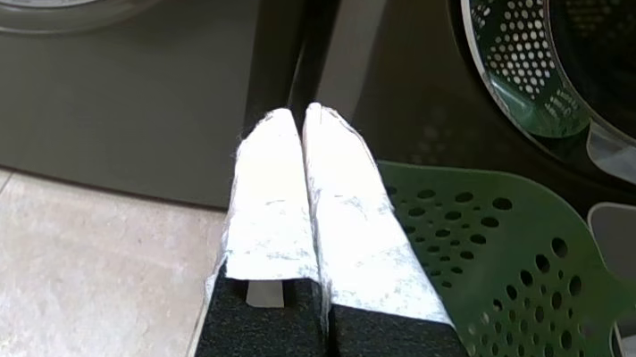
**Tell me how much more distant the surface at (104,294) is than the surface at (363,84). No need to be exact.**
6 in.

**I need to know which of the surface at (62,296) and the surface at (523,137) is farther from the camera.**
The surface at (62,296).

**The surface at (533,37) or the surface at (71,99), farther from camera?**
The surface at (71,99).

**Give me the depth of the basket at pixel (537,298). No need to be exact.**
24 in.

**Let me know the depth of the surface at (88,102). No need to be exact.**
27 in.

